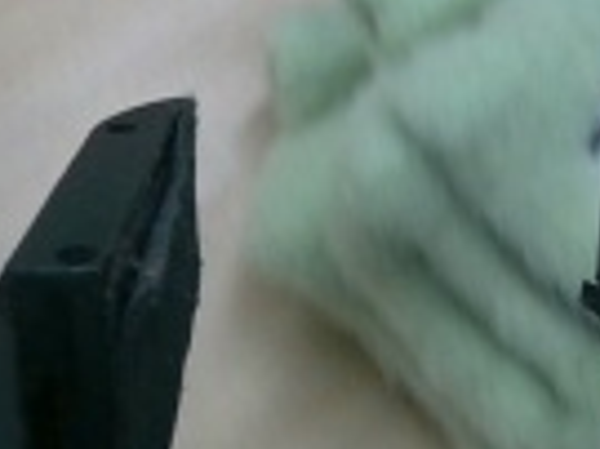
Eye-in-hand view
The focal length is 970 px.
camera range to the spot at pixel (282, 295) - 16.3 cm.
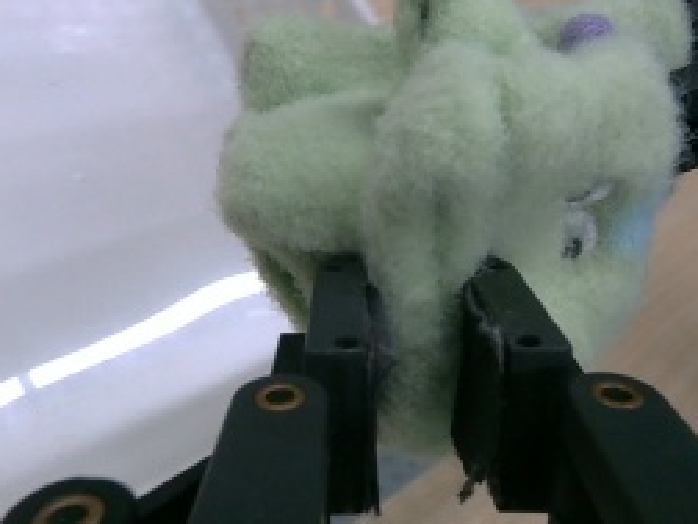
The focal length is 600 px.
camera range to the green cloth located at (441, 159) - 7.4 cm.
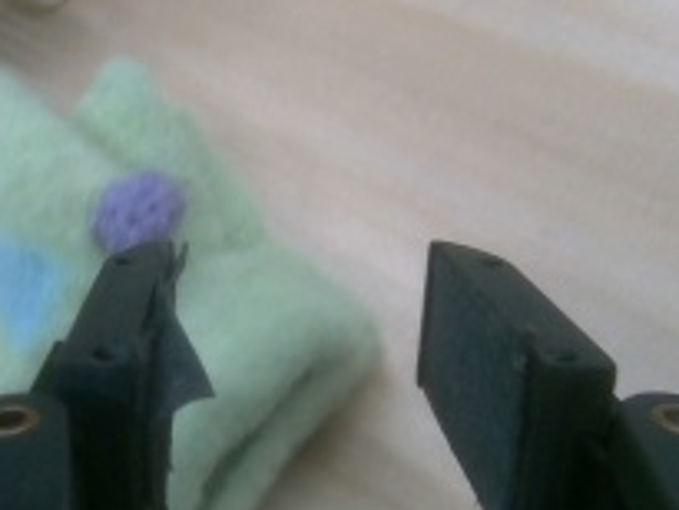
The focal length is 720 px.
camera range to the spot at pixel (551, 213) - 16.9 cm.
